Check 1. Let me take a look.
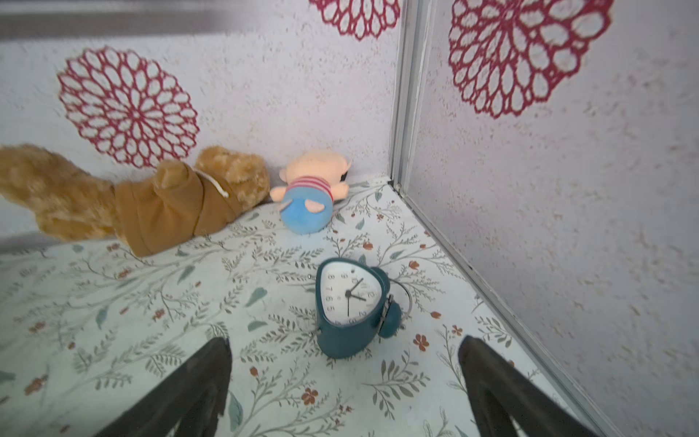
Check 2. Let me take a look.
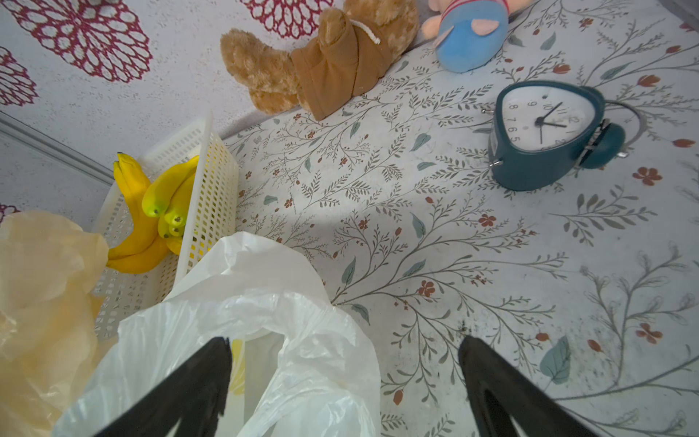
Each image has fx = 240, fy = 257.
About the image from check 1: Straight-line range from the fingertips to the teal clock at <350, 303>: 16.7 centimetres.
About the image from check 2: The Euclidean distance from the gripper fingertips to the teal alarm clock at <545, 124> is 24.9 centimetres.
